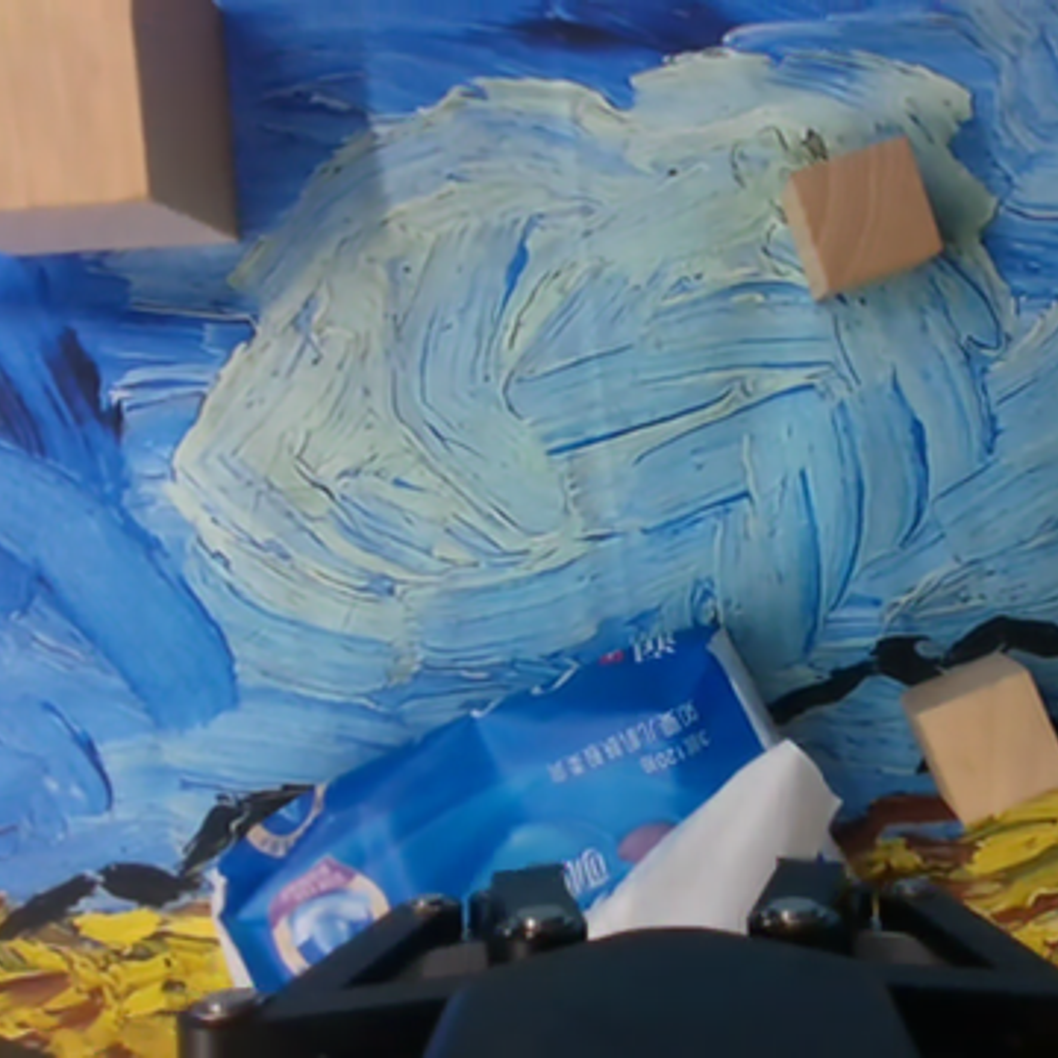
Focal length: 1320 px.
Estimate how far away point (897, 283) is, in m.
0.35
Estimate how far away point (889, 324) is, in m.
0.35
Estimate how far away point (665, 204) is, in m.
0.35
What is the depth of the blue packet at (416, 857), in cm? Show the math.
Actual size ≈ 13.8 cm
Edges: (226, 939), (763, 709)
Size in pixels = √((763 − 226)² + (939 − 709)²) = 584 px
Distance = focal length × actual size / size in pixels = 1320 × 13.8 / 584 = 31.2 cm
